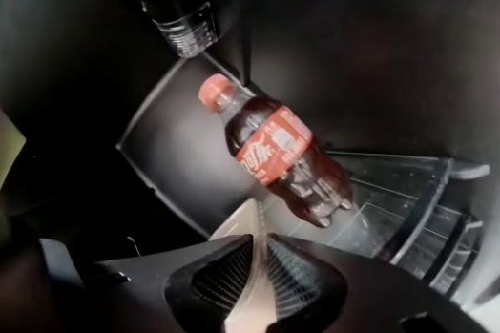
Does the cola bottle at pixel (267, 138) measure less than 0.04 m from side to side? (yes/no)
No.

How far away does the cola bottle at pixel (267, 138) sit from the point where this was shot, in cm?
Its depth is about 10.2 cm.

